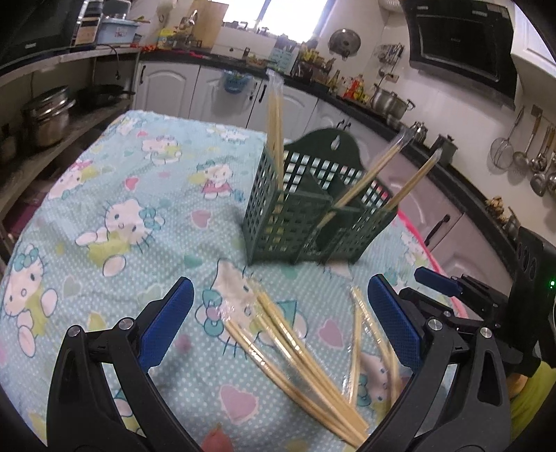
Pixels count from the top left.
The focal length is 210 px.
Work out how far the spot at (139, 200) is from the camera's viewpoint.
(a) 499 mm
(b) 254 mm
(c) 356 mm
(b) 254 mm
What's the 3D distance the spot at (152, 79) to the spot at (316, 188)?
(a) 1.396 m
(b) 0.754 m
(a) 1.396 m
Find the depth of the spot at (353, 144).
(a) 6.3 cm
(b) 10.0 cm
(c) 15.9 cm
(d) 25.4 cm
(d) 25.4 cm
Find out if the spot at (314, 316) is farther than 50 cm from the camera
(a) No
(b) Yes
(a) No
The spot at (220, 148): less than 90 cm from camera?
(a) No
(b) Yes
(b) Yes
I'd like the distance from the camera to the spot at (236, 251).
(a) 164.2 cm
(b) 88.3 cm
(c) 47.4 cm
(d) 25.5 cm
(d) 25.5 cm
